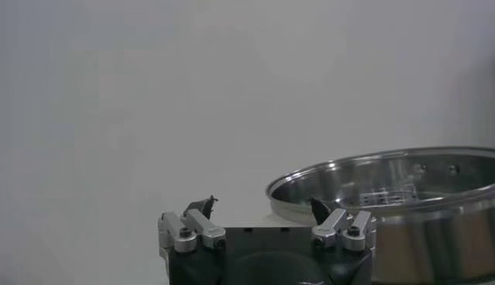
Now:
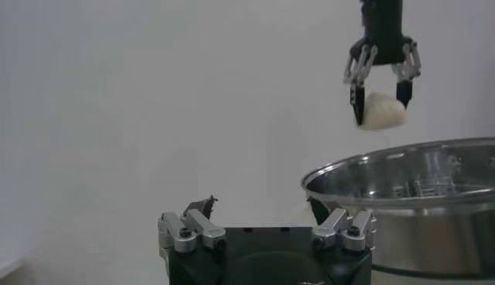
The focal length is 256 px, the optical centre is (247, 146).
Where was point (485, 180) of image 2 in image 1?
[446, 188]
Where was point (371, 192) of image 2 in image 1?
[337, 199]
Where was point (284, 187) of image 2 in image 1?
[255, 194]
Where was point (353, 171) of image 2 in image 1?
[320, 178]
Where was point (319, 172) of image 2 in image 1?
[286, 179]
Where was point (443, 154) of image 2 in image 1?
[407, 162]
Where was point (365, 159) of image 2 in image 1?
[332, 166]
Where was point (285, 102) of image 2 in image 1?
[257, 108]
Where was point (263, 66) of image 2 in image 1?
[236, 71]
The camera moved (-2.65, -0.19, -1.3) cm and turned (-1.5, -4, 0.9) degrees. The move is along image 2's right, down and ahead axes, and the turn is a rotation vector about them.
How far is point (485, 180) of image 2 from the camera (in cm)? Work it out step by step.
Match in image 1: (446, 188)
Lens distortion: small
Corrected for the turn = (446, 188) rotated by (1.5, 4, -0.9) degrees = (476, 180)
Disparity in x = 476 - 485 = -9 px, too small to triangulate
Depth ≈ 38.5 cm
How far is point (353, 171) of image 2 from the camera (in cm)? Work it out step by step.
Match in image 1: (320, 178)
Lens distortion: small
Corrected for the turn = (320, 178) rotated by (1.5, 4, -0.9) degrees = (340, 171)
Disparity in x = 340 - 353 = -13 px
Pixels from centre = 340 - 247 = 93 px
Depth = (focal length × move right - pixels from centre × move ahead) / disparity = (256 × (-2.65) - 93 × (-1.3)) / (-13) = (-678.4 - (-120.9)) / (-13) = -557.5 / (-13) = 42.9 cm
